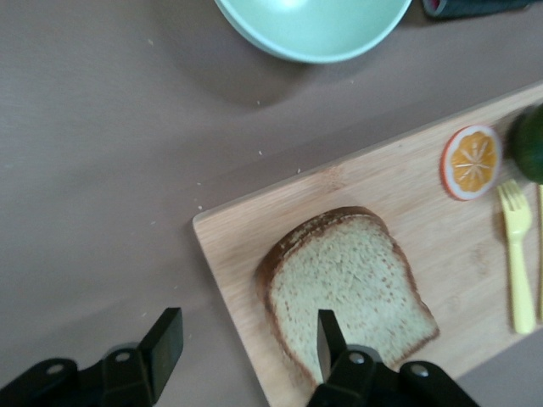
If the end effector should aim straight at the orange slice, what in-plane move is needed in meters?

right: 0.167 metres, up: 0.082 metres

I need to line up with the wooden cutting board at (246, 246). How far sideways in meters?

left: 0.007 metres

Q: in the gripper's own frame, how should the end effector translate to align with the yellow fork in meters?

right: 0.229 metres, up: 0.002 metres

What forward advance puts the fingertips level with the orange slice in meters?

0.098 metres

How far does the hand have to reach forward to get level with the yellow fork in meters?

0.124 metres

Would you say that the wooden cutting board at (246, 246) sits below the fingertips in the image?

no

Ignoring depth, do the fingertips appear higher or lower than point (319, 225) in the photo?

lower

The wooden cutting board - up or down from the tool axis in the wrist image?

up

